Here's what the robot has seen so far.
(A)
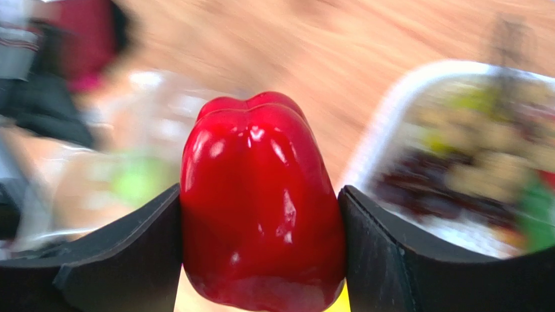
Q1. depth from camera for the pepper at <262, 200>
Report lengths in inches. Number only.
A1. 4.4

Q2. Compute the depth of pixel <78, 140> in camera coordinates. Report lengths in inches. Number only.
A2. 12.6

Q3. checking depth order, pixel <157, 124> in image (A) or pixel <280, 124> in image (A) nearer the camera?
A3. pixel <280, 124> in image (A)

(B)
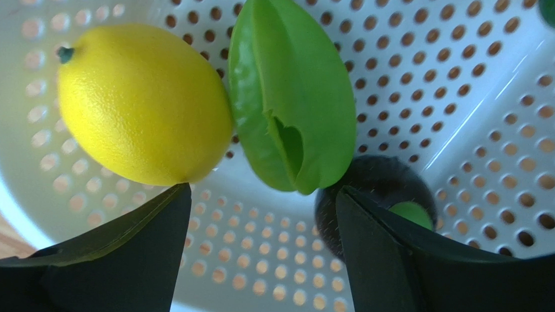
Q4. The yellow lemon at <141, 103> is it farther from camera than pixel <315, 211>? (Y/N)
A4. N

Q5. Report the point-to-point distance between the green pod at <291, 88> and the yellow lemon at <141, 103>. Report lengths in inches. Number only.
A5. 2.3

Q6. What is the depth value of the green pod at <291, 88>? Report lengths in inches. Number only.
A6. 5.2

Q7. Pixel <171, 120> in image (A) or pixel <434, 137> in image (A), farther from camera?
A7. pixel <171, 120> in image (A)

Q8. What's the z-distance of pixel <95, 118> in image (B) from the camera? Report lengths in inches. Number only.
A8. 4.7

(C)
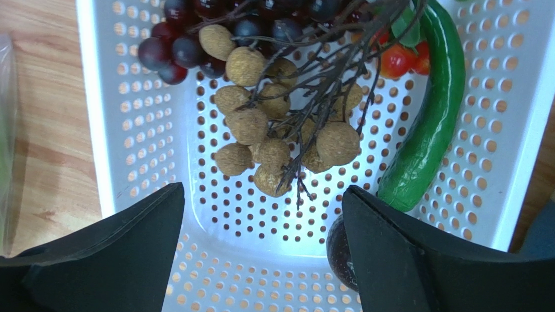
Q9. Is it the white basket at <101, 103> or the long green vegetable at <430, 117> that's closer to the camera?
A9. white basket

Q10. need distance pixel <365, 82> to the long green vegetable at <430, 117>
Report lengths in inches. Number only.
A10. 2.2

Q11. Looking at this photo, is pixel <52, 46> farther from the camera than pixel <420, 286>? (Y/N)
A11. Y

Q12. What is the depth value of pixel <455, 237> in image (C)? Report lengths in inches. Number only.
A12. 3.4

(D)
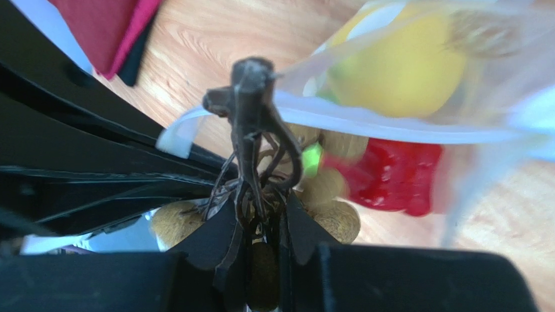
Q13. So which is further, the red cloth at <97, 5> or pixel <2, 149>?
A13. red cloth at <97, 5>

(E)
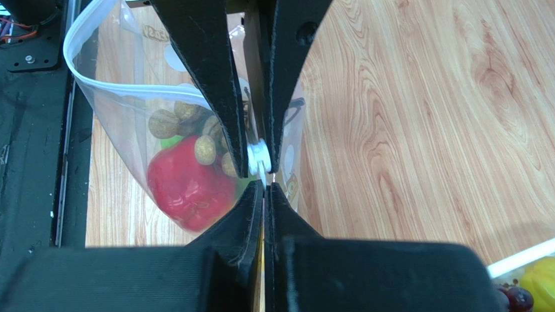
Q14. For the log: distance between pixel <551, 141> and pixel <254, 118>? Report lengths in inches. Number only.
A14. 18.0

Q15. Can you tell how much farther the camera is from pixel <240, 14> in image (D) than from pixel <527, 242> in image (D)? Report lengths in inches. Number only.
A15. 3.8

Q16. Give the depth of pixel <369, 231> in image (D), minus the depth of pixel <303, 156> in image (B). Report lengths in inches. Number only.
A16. 8.0

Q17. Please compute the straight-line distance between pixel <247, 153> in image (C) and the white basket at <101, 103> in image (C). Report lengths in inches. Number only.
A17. 3.7

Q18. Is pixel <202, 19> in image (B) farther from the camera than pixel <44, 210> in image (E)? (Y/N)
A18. N

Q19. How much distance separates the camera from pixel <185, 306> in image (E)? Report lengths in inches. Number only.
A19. 1.2

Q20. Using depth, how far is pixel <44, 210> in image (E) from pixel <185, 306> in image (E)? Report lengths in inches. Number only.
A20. 17.1

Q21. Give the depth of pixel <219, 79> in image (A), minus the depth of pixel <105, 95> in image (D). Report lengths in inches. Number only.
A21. 16.7

